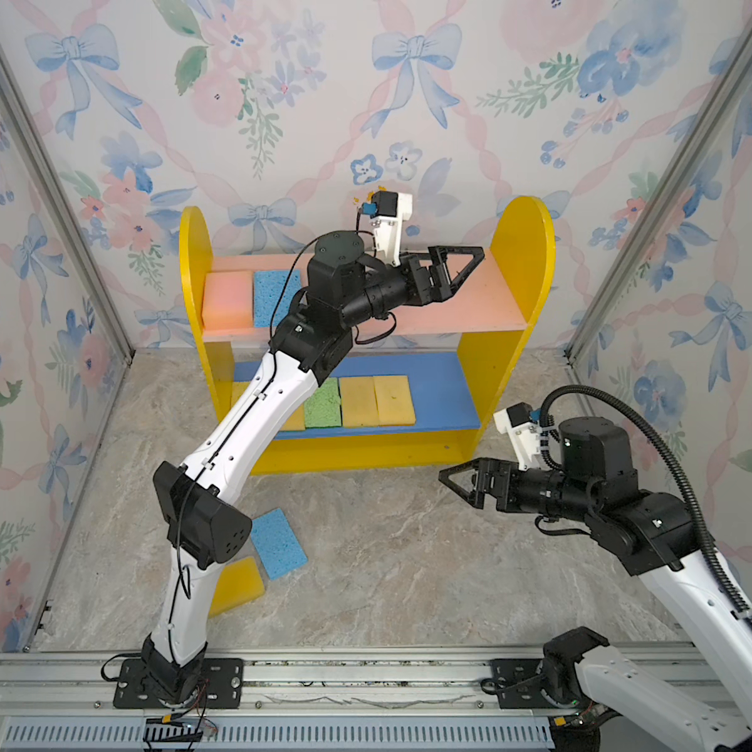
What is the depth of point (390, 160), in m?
0.900
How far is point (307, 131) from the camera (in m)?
0.860
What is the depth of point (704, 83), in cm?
79.6
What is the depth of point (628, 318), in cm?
106.5
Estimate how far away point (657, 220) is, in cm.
94.3
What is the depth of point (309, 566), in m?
0.883
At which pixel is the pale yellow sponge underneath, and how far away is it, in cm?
(360, 405), 91.7 cm
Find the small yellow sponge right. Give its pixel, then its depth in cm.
(394, 402), 92.2 cm
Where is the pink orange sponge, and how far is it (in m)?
(230, 294), 0.705 m
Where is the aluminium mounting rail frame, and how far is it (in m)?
(296, 697), 0.746 m
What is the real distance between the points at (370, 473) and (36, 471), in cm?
65.9
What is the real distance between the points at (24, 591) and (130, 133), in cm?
85.6
